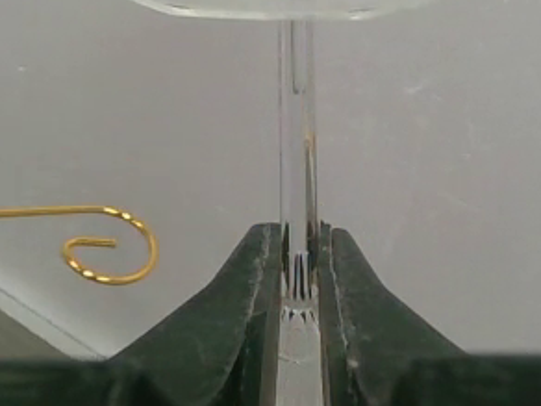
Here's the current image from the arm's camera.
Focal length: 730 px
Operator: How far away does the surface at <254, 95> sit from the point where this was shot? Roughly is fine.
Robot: 0.49 meters
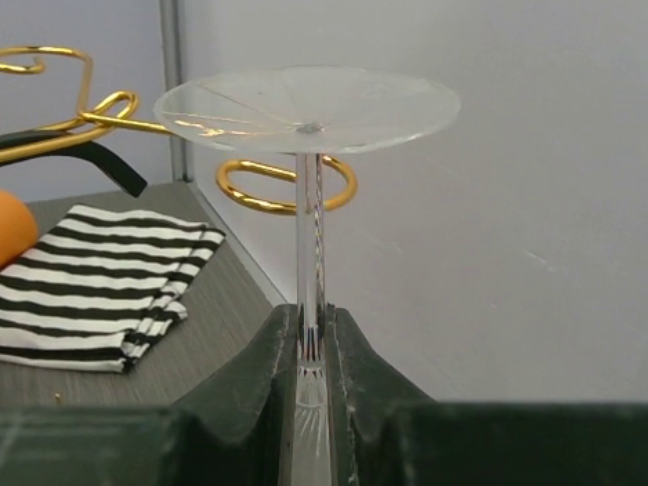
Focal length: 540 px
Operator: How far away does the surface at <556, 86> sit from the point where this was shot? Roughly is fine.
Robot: 0.26 meters
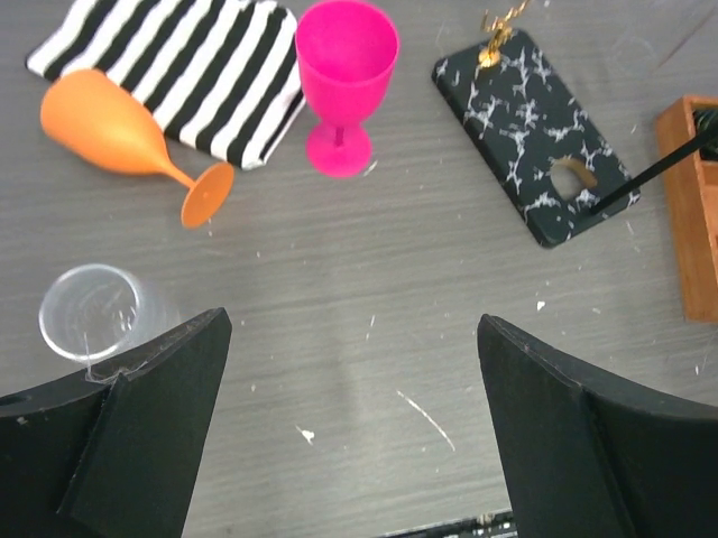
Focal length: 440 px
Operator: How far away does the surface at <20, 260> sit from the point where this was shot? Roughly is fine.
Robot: 0.44 meters
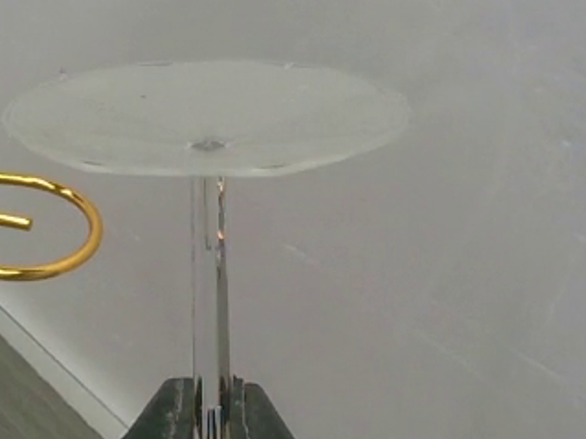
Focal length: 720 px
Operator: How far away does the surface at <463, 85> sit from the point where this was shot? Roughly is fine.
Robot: 0.28 meters
